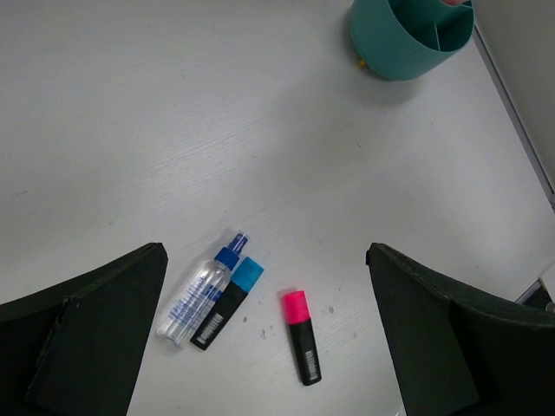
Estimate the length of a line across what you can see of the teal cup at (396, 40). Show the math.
Actual size ≈ 15.1 cm
Edges: (352, 40), (468, 40)
Size in pixels = 468 - 352 = 116 px
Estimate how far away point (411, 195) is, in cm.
48.5
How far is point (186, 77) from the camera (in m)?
0.390
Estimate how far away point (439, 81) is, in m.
0.539
